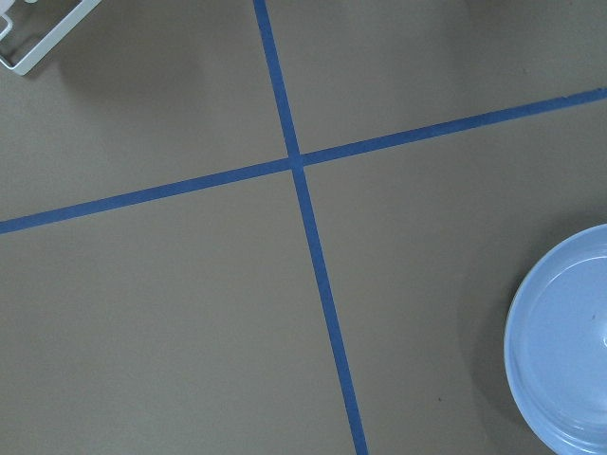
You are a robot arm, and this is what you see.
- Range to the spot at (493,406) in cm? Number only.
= 37.3
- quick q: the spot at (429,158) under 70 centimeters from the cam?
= Yes
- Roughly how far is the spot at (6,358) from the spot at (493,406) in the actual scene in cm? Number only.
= 41.0
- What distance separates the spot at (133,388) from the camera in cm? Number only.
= 36.6
